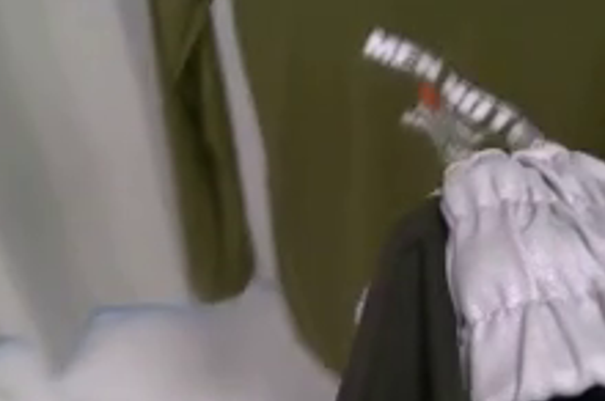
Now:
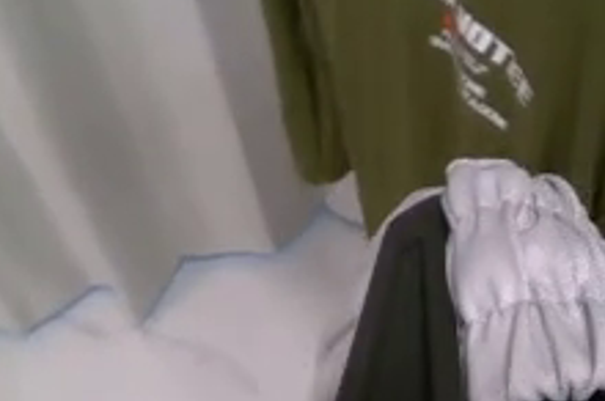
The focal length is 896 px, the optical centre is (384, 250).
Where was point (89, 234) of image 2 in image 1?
[6, 290]
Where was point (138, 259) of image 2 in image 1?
[53, 309]
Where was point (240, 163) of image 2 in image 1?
[170, 223]
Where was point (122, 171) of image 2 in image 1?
[46, 226]
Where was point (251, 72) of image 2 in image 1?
hidden
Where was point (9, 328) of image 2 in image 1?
out of view
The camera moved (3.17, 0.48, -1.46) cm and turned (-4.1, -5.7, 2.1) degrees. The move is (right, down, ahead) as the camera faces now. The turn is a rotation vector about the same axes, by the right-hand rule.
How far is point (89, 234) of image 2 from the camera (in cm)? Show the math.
Match in image 1: (6, 290)
Lens distortion: small
Corrected for the turn = (6, 290) rotated by (4.1, 5.7, -2.1) degrees = (108, 237)
Parallax in x = 108 - 89 = 19 px
Pixels from centre = 108 - 384 = -276 px
Depth = (focal length * move right - pixels from centre * move ahead) / parallax = (896 * 3.17 - (-276) * (-1.46)) / 19 = (2840.32 - 402.96) / 19 = 2437.36 / 19 = 128.3 cm
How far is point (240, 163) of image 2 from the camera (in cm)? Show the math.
Match in image 1: (170, 223)
Lens distortion: small
Corrected for the turn = (170, 223) rotated by (4.1, 5.7, -2.1) degrees = (260, 166)
Parallax in x = 260 - 240 = 20 px
Pixels from centre = 260 - 384 = -124 px
Depth = (focal length * move right - pixels from centre * move ahead) / parallax = (896 * 3.17 - (-124) * (-1.46)) / 20 = (2840.32 - 181.04) / 20 = 2659.28 / 20 = 133.0 cm
